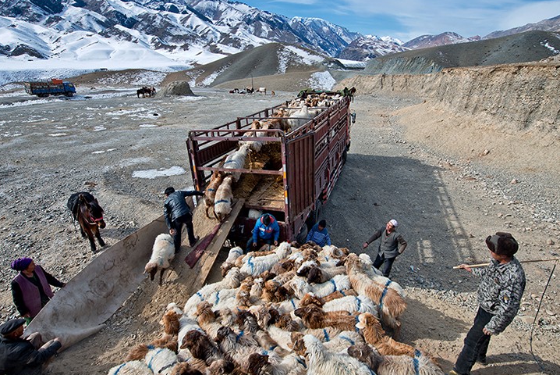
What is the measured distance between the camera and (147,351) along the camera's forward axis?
12.3ft

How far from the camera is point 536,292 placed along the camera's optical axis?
6.33 metres

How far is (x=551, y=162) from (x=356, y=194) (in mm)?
8744

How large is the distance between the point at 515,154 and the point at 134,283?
16443 mm

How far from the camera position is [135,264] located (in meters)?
6.45

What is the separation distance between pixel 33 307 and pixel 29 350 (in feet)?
4.65

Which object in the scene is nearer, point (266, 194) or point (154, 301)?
point (154, 301)

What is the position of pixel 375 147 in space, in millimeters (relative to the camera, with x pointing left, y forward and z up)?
(-5530, 17607, 2344)

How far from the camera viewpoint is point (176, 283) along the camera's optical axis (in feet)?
18.9

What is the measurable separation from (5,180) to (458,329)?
16035 millimetres

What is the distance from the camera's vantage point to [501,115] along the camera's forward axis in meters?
16.5

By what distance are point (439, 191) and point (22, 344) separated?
12.3 metres

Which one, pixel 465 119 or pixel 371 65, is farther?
pixel 371 65

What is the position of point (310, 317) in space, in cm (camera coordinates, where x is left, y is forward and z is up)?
(-44, 433, -187)

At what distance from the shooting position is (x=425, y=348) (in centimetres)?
470

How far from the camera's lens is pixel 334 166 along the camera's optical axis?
10.4 metres

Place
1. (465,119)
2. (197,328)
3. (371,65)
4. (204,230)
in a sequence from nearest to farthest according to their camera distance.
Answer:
(197,328) < (204,230) < (465,119) < (371,65)

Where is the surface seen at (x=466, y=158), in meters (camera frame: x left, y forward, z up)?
(-9.39, 15.42, 1.48)

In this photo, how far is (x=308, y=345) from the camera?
3647 mm

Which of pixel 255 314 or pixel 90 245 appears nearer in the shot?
pixel 255 314

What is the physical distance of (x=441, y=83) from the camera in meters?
23.8

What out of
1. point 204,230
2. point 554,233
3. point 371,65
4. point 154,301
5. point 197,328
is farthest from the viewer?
point 371,65

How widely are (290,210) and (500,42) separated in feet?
282
